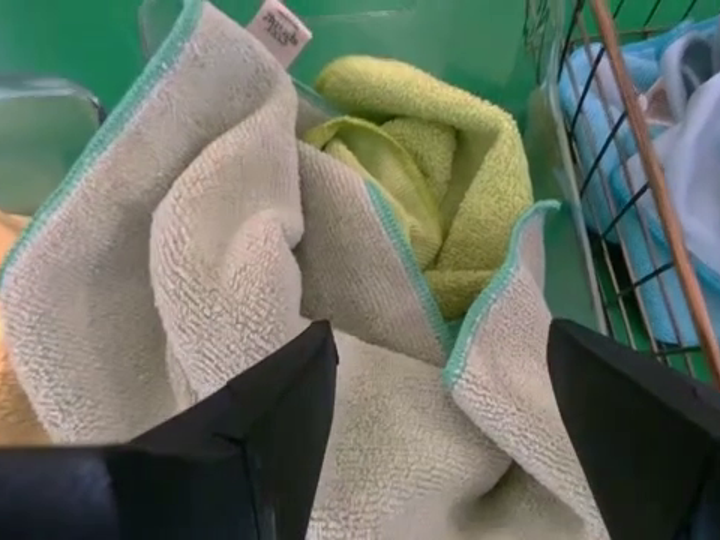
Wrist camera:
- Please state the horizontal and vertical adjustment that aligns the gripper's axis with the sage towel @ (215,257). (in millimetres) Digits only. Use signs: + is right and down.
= [-67, -6]
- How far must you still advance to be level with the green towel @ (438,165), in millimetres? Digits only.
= 158
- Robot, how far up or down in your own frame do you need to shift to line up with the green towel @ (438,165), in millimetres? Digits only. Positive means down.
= -18
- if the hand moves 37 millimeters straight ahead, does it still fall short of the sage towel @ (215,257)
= yep
